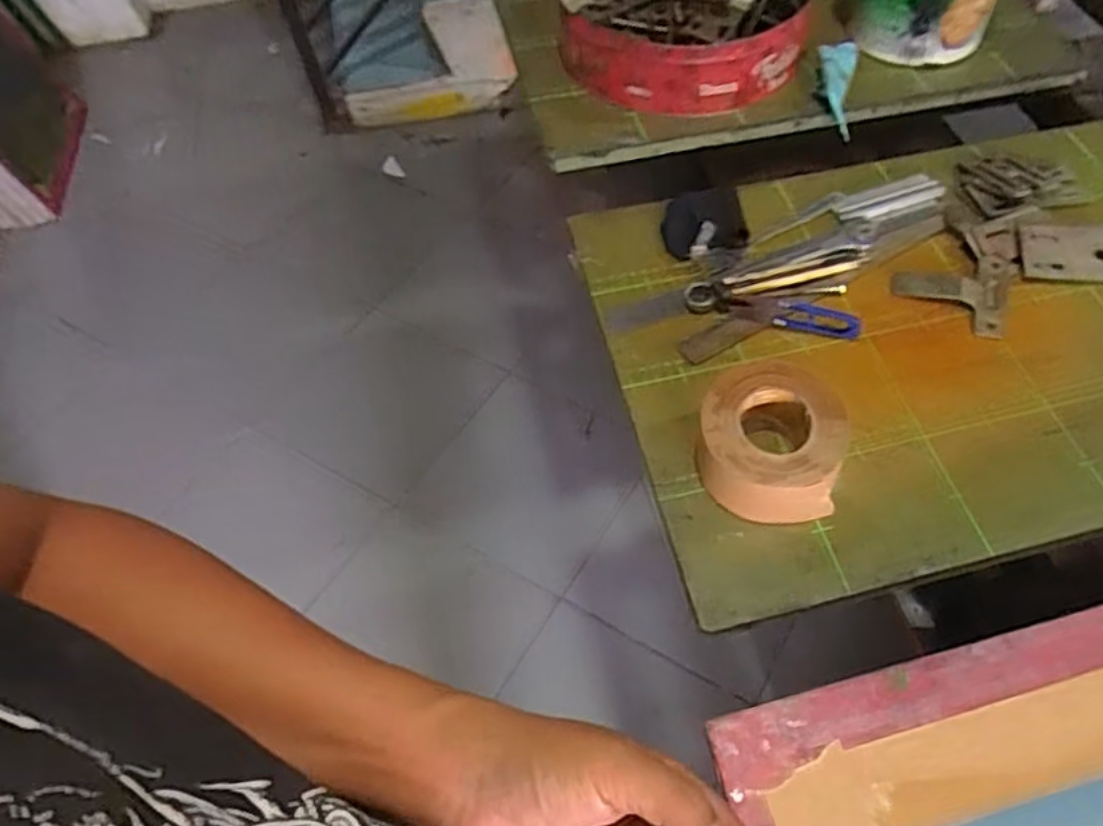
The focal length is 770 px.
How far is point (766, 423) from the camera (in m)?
0.50
